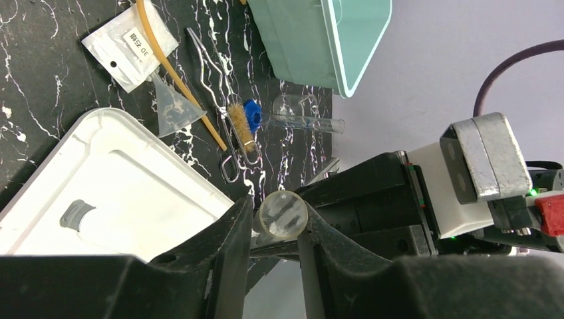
As the camera sees it, on which side, right or left, is the blue cap located at (251, 107) free to be touched without a sideways swipe also catching the white packet located at (116, 43)? right
Would rotating the camera to the left push the funnel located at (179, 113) further from the centre of view? no
A point one quarter of the way from the blue cap located at (251, 107) toward the white packet located at (116, 43) lies on which side of the blue cap located at (251, 107), left or right? left
To move the funnel away from the middle of the image, do I slide it left or right? left
